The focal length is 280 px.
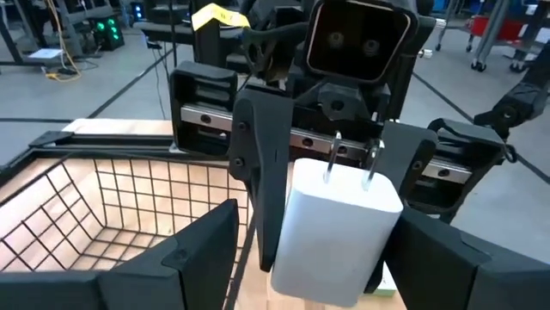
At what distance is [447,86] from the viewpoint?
3452mm

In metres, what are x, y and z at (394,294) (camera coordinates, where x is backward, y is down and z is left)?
(-0.361, 0.177, -0.154)

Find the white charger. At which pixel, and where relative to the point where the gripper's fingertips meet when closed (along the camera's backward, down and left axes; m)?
[337,226], offset (0.023, 0.002, -0.008)

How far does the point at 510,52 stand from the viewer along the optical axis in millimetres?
4769

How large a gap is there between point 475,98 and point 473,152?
3742 millimetres

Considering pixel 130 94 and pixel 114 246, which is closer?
pixel 114 246

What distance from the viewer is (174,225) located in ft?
1.469

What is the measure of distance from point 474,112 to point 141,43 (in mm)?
5147

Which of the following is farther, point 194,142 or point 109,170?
point 109,170

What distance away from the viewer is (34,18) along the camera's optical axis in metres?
3.682

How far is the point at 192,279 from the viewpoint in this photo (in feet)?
0.211

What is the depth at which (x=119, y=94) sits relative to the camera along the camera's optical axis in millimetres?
2994

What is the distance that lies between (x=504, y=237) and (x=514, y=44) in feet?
12.409

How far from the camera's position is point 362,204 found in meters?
0.081

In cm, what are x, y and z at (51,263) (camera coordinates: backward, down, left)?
(-38.3, 14.6, 31.4)

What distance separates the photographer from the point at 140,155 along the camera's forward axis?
22.65 inches

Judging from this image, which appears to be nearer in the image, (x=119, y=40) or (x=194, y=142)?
(x=194, y=142)

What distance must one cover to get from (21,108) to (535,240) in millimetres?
4202
